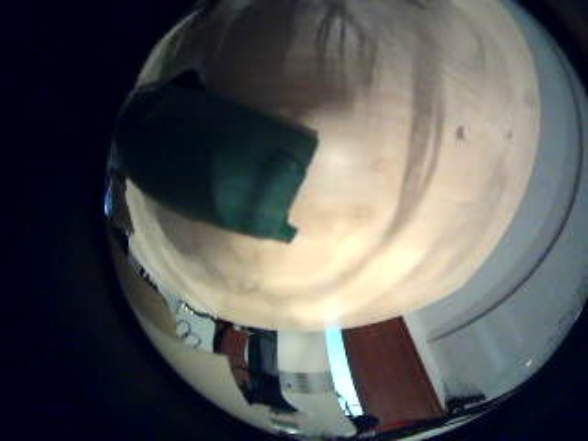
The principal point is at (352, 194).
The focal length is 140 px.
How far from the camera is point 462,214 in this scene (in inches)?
3.20

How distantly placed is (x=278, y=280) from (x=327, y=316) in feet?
0.306

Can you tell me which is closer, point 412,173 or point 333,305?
point 412,173

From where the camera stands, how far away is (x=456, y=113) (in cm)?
4.8

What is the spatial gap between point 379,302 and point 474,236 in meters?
0.119

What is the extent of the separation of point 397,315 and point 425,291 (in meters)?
0.086

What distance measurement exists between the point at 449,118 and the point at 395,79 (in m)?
0.030

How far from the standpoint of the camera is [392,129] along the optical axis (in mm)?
48

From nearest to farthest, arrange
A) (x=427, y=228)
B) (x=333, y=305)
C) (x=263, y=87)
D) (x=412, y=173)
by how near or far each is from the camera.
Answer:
(x=263, y=87) < (x=412, y=173) < (x=427, y=228) < (x=333, y=305)

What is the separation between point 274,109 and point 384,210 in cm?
6.0

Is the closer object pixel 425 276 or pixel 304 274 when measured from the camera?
pixel 304 274

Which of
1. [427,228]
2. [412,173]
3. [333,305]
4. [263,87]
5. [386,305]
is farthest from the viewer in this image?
[386,305]

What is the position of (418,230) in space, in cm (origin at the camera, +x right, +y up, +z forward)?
(3.9, -2.2, 7.6)

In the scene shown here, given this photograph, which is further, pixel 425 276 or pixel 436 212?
pixel 425 276

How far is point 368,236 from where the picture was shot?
0.226ft

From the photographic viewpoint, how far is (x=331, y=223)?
6.1 cm

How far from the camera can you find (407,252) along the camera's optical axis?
0.084 meters

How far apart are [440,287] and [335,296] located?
162 millimetres

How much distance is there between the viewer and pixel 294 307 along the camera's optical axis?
96 mm

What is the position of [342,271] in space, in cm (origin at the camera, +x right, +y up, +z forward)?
(-0.6, -4.8, 7.9)

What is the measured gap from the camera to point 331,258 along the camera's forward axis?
0.071 meters

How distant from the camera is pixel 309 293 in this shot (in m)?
0.086

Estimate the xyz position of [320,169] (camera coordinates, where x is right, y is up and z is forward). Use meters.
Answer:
(-0.012, 0.009, 0.049)
